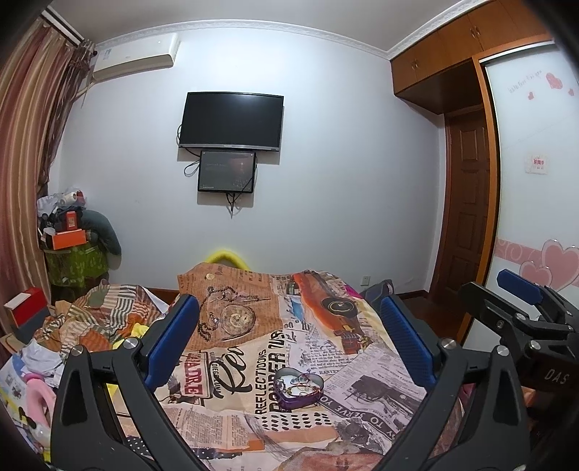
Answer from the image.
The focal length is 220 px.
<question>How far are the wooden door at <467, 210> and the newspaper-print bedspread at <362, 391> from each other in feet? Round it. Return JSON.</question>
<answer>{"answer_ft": 7}</answer>
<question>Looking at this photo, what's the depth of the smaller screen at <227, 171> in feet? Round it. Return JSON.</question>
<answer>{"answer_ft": 5}</answer>
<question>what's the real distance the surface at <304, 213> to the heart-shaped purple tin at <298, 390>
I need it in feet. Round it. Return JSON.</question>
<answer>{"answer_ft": 5}</answer>
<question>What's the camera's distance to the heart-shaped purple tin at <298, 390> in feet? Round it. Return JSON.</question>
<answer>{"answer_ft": 1}</answer>
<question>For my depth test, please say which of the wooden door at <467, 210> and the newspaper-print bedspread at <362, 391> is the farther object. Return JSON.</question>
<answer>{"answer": "wooden door"}</answer>
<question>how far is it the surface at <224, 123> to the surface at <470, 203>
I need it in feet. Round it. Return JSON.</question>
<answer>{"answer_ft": 7}</answer>
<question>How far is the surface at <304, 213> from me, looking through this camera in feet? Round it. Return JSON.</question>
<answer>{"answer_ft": 6}</answer>
